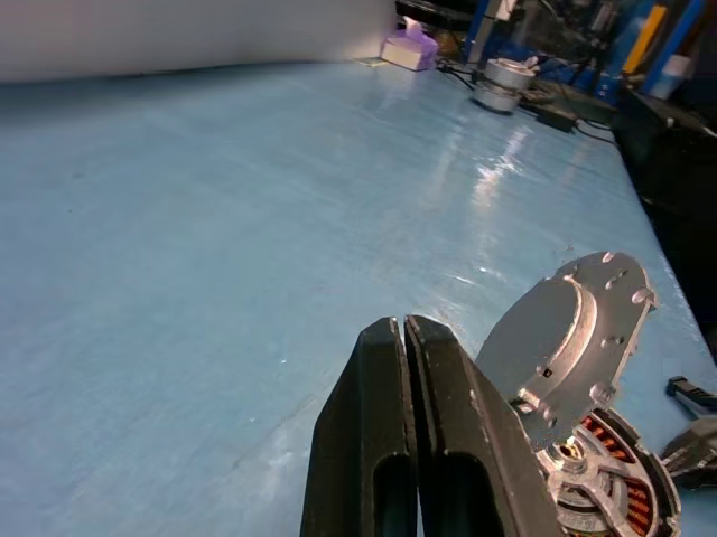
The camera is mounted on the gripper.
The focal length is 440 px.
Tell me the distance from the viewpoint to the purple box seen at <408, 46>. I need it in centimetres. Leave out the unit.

92.6

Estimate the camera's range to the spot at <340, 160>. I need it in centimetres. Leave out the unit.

48.5

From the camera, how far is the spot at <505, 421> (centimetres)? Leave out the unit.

6.9

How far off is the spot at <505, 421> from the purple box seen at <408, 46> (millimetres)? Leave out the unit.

996

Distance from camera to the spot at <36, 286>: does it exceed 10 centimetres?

yes

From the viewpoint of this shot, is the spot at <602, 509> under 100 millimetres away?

no

